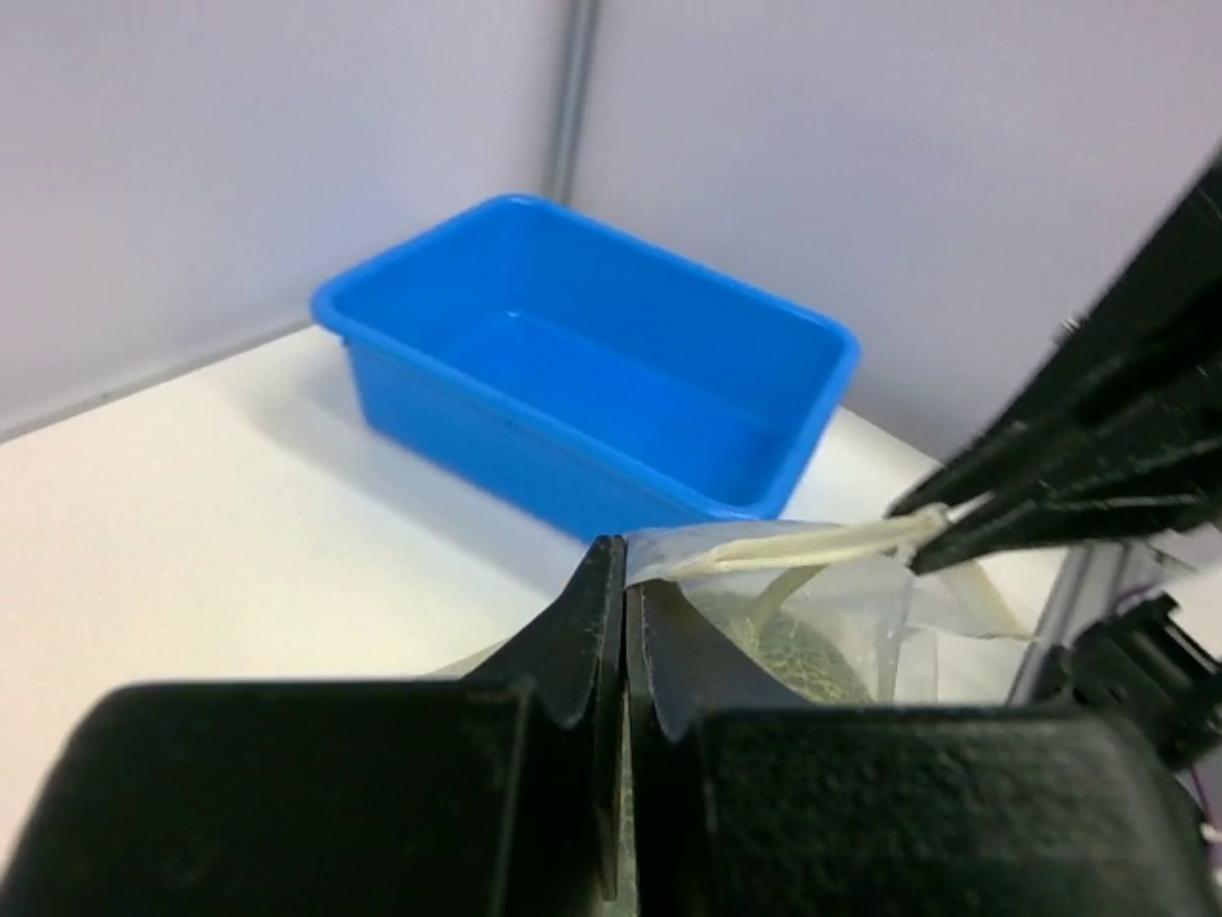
the blue bin physical width: 39.0 cm.
